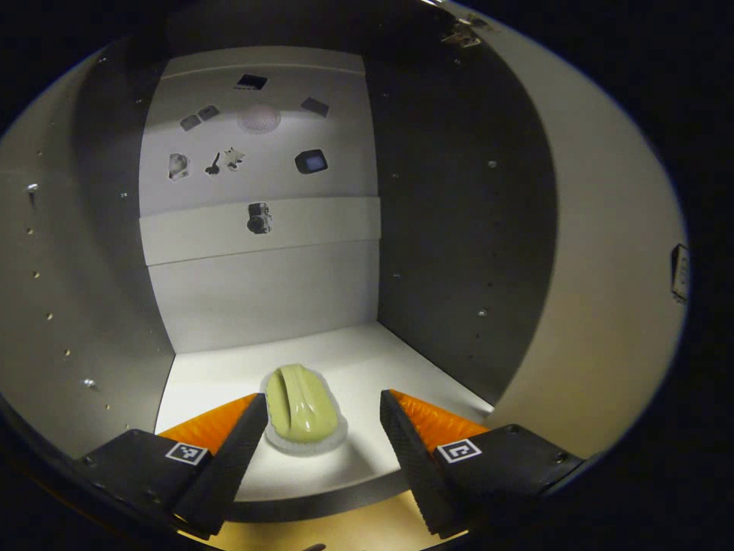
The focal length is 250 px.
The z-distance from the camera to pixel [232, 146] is 26 cm.
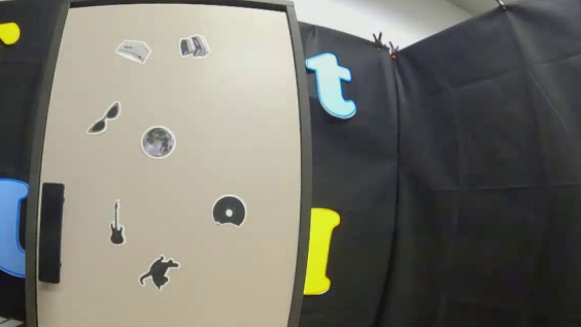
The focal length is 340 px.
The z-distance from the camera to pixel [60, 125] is 38 cm.
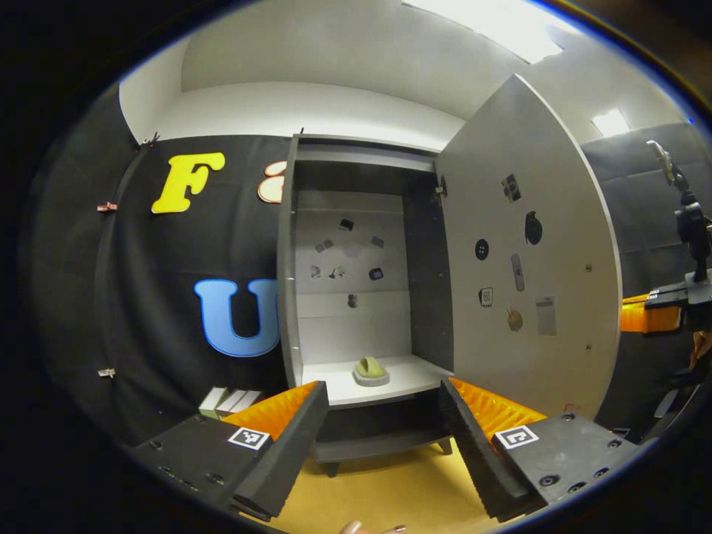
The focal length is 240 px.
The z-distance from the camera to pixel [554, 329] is 23 cm.
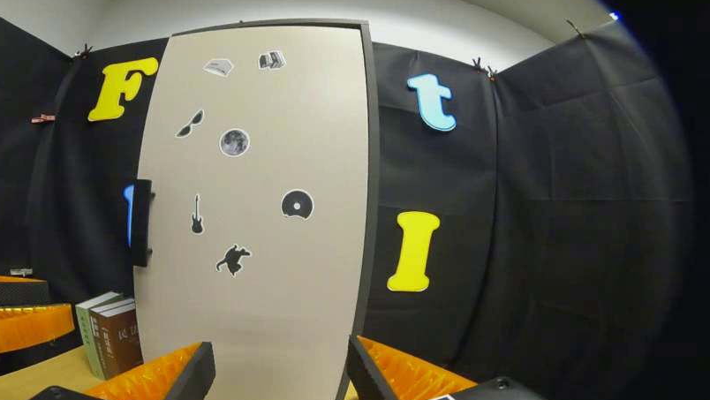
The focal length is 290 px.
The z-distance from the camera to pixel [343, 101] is 32 cm.
